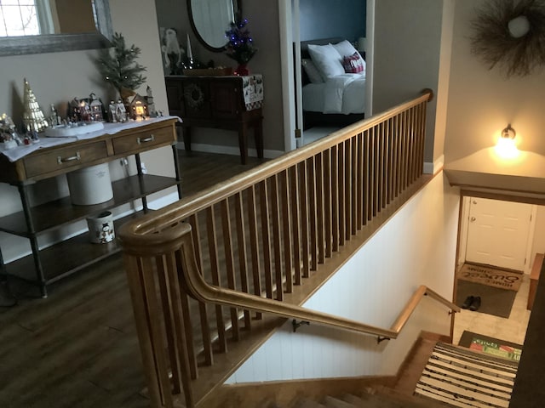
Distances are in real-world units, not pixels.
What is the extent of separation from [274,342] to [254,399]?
288mm

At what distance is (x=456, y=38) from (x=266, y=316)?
3493mm

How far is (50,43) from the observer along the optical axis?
3.06 m

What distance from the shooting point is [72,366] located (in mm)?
2197

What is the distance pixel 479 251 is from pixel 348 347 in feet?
18.3

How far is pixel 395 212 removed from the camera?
12.4ft

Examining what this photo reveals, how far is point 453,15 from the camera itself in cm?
450

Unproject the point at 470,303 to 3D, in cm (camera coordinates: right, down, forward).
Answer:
(297, 150, 738)

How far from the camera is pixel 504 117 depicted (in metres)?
4.66

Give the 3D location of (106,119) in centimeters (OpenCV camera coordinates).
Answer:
(-116, -59, 342)

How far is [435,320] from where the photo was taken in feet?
18.6

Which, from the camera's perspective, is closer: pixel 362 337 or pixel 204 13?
pixel 362 337

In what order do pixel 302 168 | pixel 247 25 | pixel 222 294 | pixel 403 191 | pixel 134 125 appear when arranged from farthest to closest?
pixel 247 25 > pixel 403 191 > pixel 134 125 > pixel 302 168 > pixel 222 294

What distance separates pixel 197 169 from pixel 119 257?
2.11m

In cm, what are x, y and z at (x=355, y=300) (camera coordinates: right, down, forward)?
(57, 66, 335)

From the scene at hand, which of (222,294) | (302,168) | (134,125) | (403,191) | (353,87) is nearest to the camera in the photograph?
(222,294)

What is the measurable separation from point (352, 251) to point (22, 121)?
2.17 meters

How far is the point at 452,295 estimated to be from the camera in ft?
21.0

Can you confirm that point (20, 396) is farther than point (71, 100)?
No

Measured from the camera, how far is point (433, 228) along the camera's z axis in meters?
5.01

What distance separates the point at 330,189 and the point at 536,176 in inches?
111

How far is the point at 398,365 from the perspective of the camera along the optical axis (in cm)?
466
